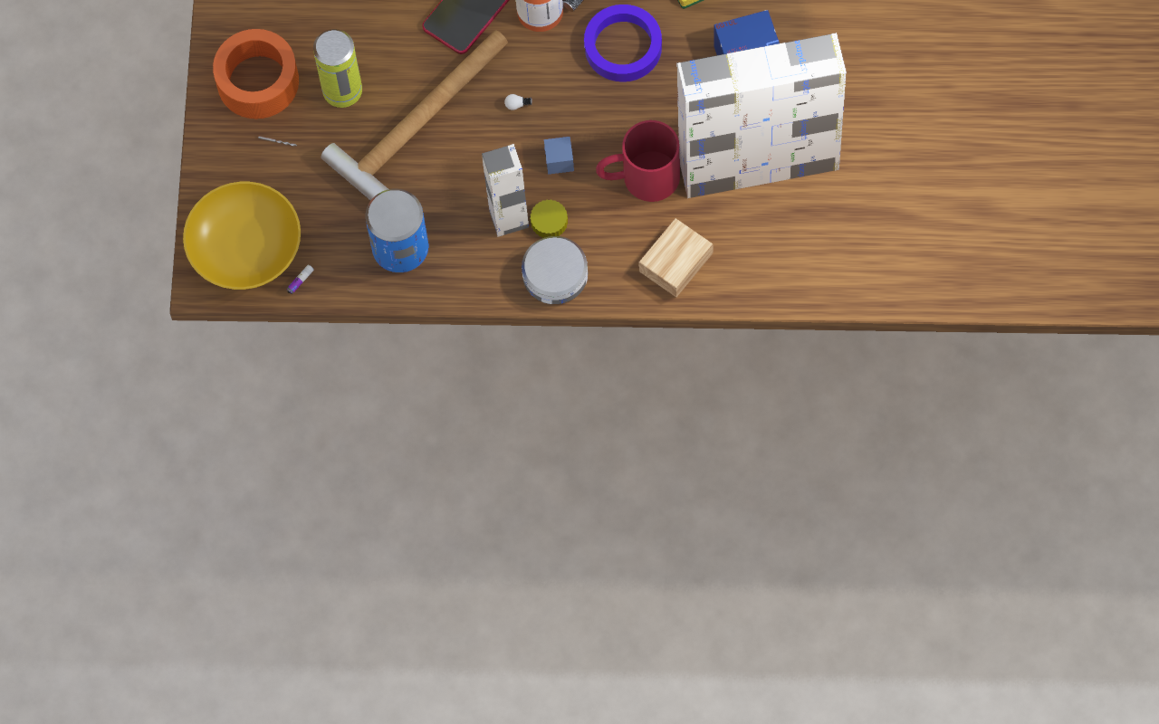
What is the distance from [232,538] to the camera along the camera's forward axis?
18.271 feet

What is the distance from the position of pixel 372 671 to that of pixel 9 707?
52.8cm

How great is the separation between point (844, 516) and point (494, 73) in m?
0.941

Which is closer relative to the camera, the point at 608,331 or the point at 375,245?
the point at 375,245

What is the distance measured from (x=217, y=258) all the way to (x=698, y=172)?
25.13 inches

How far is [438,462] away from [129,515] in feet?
1.520

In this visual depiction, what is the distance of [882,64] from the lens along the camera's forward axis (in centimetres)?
502.1

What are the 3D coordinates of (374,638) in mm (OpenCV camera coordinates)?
(-298, 402, 5504)

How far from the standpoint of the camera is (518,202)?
15.971ft

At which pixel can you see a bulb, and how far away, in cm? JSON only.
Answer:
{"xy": [516, 101], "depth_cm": 499.9}

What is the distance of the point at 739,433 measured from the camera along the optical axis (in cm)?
560.3

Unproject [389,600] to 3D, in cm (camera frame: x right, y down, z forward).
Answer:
(-27.7, 34.8, 552.5)

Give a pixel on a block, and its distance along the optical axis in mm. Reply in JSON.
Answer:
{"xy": [559, 155], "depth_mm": 4950}

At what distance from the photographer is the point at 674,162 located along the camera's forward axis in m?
4.881

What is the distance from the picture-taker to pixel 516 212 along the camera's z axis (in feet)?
16.057

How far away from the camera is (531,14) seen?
501.4 cm

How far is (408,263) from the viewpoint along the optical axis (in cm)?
490.7

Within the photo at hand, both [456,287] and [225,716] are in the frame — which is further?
[225,716]
